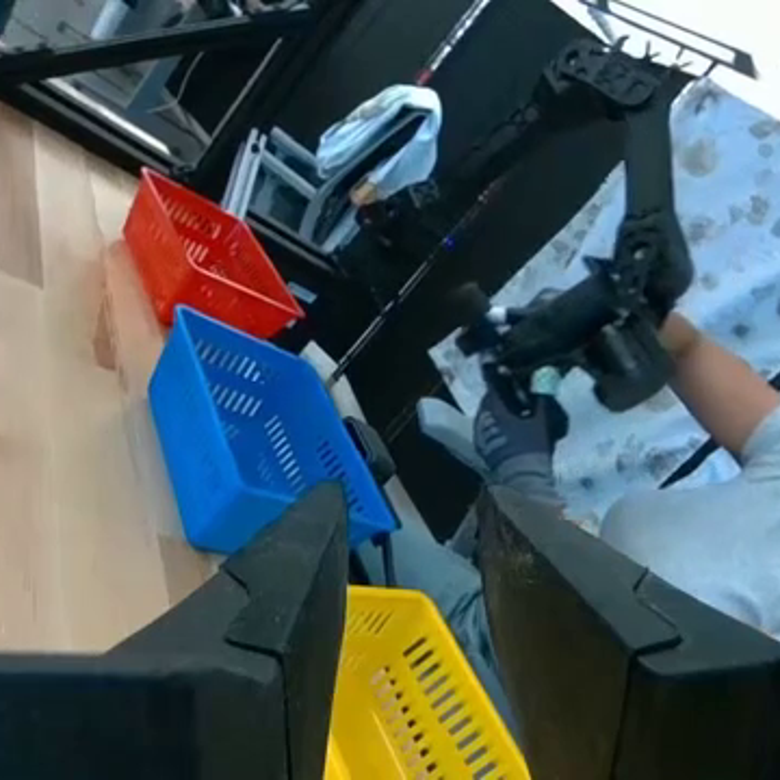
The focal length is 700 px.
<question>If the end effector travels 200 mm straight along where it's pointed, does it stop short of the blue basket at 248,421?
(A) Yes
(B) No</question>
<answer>A</answer>
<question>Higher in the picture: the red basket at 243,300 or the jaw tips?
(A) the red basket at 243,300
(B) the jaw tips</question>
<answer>A</answer>
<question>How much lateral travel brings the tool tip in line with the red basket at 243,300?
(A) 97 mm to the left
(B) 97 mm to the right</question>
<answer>A</answer>
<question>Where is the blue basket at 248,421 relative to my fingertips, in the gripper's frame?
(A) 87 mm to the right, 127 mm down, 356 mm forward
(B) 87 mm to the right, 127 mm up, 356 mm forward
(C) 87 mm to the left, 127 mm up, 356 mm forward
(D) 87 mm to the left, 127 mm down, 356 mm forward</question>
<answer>D</answer>
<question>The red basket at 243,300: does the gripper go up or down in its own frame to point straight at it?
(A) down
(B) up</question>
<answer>A</answer>
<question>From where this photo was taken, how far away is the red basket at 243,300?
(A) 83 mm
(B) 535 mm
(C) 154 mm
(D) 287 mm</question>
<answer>B</answer>
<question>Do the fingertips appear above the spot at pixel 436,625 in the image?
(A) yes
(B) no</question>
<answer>A</answer>
